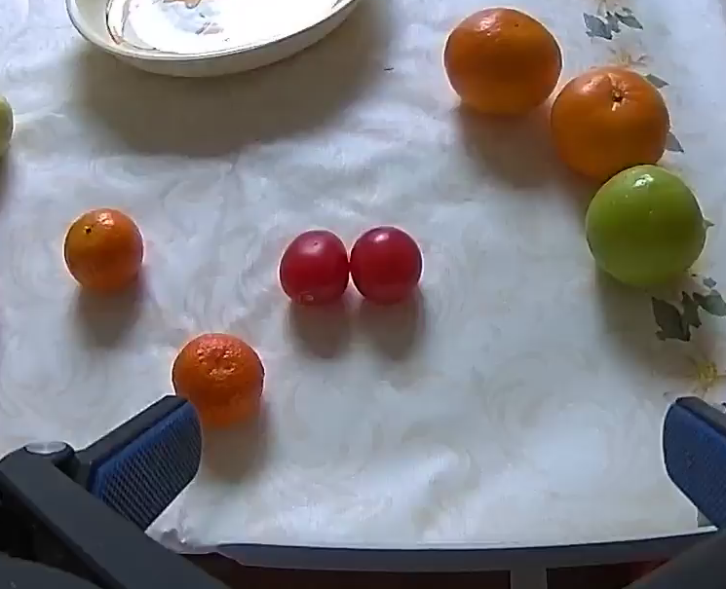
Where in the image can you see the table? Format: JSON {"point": [514, 411]}
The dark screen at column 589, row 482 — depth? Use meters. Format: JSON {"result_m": null}
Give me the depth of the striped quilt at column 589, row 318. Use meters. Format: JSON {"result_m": null}
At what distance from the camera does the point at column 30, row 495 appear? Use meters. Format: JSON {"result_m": 0.079}
